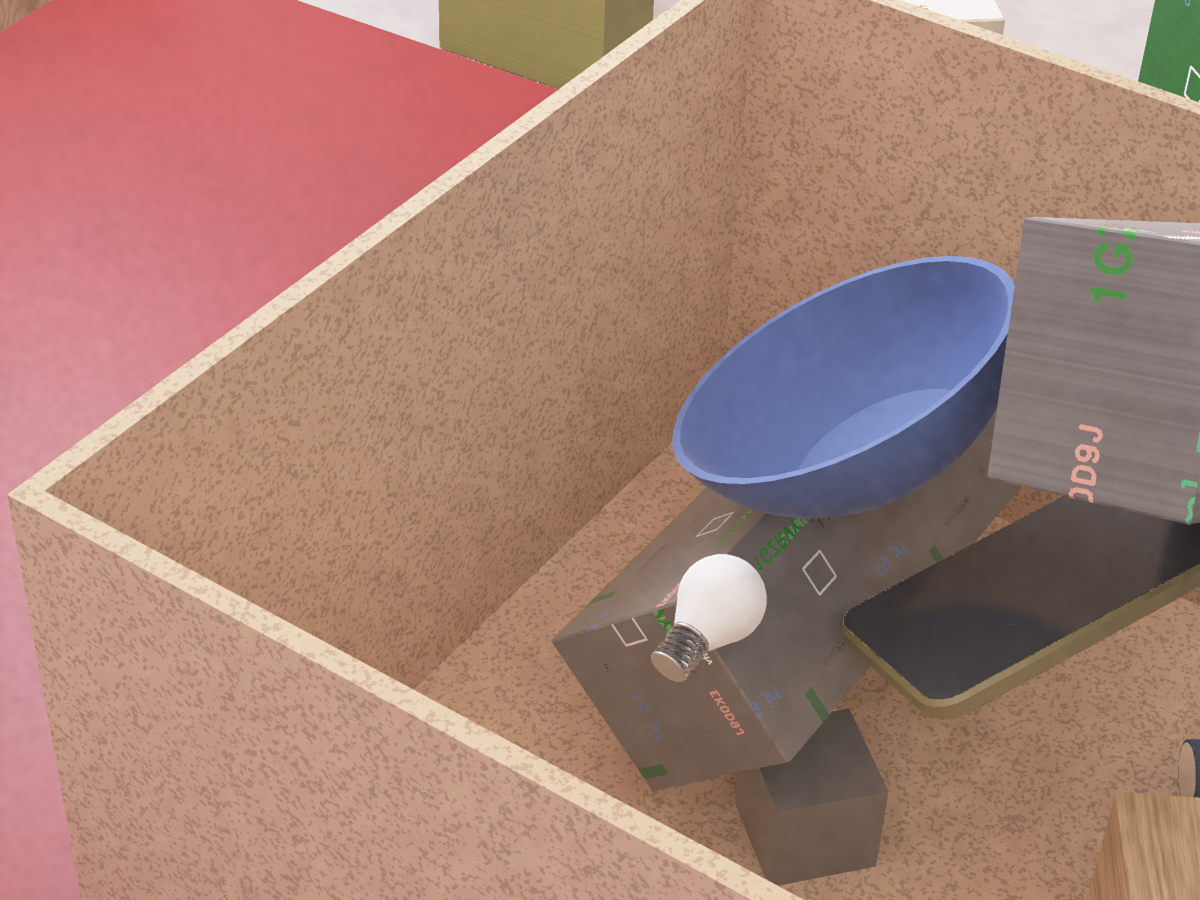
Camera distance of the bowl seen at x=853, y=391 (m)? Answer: 0.83 m.
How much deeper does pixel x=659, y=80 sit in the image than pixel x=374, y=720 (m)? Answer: 0.27 m.
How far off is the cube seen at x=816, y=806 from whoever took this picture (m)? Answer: 0.80 m.
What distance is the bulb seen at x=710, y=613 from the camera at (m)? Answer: 0.73 m.
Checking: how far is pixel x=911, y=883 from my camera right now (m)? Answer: 0.82 m.
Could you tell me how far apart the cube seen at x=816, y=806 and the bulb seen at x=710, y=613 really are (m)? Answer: 0.11 m.
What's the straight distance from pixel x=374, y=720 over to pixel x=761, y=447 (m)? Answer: 0.26 m.
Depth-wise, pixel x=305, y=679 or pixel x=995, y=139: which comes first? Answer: Pixel x=305, y=679.
